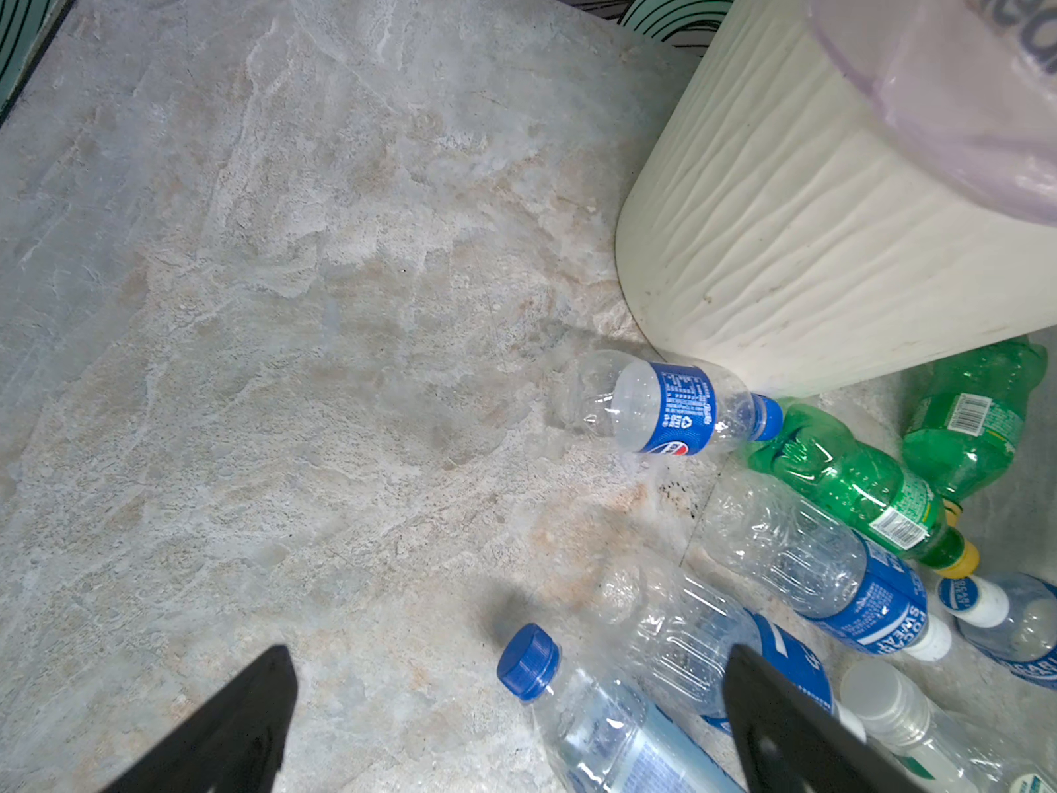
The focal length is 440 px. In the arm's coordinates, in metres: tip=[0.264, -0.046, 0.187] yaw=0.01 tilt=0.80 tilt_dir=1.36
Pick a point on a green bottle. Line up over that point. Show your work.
Green bottle: pixel (833, 469)
Where the gripper would land: (437, 599)
Gap right in the picture ≈ 0.250 m
Gap up in the picture ≈ 0.071 m
Picture right, in the arm's axes = (cos(yaw), sin(yaw)) = (cos(0.01), sin(0.01)) = (1.000, 0.010)
Picture up, in the arm's axes = (-sin(yaw), cos(yaw)) = (-0.010, 1.000)
Move = gap right × picture right + gap up × picture up = 0.250 × (1.000, 0.010) + 0.071 × (-0.010, 1.000) = (0.249, 0.073) m
New position = tip + move = (0.264, -0.046) + (0.249, 0.073) = (0.513, 0.027) m
Distance to move = √(0.249² + 0.073²) = 0.259 m
Lined up to begin with (within 0.02 m)? 0.259 ≥ 0.02, so no
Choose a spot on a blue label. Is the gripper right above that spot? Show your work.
Blue label: pixel (688, 398)
Where the gripper would land: (437, 599)
Gap right in the picture ≈ 0.144 m
Gap up in the picture ≈ 0.108 m
Picture right, in the arm's axes = (cos(yaw), sin(yaw)) = (cos(0.01), sin(0.01)) = (1.000, 0.010)
Picture up, in the arm's axes = (-sin(yaw), cos(yaw)) = (-0.010, 1.000)
Move = gap right × picture right + gap up × picture up = 0.144 × (1.000, 0.010) + 0.108 × (-0.010, 1.000) = (0.143, 0.109) m
New position = tip + move = (0.264, -0.046) + (0.143, 0.109) = (0.407, 0.063) m
Distance to move = √(0.143² + 0.109²) = 0.180 m
Lined up (within 0.02 m)? 0.180 ≥ 0.02, so no
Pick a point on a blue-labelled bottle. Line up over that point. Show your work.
Blue-labelled bottle: pixel (618, 747)
Where the gripper would land: (437, 599)
Gap right in the picture ≈ 0.086 m
Gap up in the picture ≈ -0.062 m
Picture right, in the arm's axes = (cos(yaw), sin(yaw)) = (cos(0.01), sin(0.01)) = (1.000, 0.010)
Picture up, in the arm's axes = (-sin(yaw), cos(yaw)) = (-0.010, 1.000)
Move = gap right × picture right + gap up × picture up = 0.086 × (1.000, 0.010) + (-0.062) × (-0.010, 1.000) = (0.087, -0.061) m
New position = tip + move = (0.264, -0.046) + (0.087, -0.061) = (0.351, -0.107) m
Distance to move = √(0.087² + (-0.061)²) = 0.106 m
Lined up to begin with (within 0.02 m)? 0.106 ≥ 0.02, so no
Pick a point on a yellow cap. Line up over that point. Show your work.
Yellow cap: pixel (970, 557)
Where the gripper would land: (437, 599)
Gap right in the picture ≈ 0.362 m
Gap up in the picture ≈ 0.018 m
Picture right, in the arm's axes = (cos(yaw), sin(yaw)) = (cos(0.01), sin(0.01)) = (1.000, 0.010)
Picture up, in the arm's axes = (-sin(yaw), cos(yaw)) = (-0.010, 1.000)
Move = gap right × picture right + gap up × picture up = 0.362 × (1.000, 0.010) + 0.018 × (-0.010, 1.000) = (0.362, 0.022) m
New position = tip + move = (0.264, -0.046) + (0.362, 0.022) = (0.626, -0.024) m
Distance to move = √(0.362² + 0.022²) = 0.363 m
Lined up to begin with (within 0.02 m)? 0.363 ≥ 0.02, so no
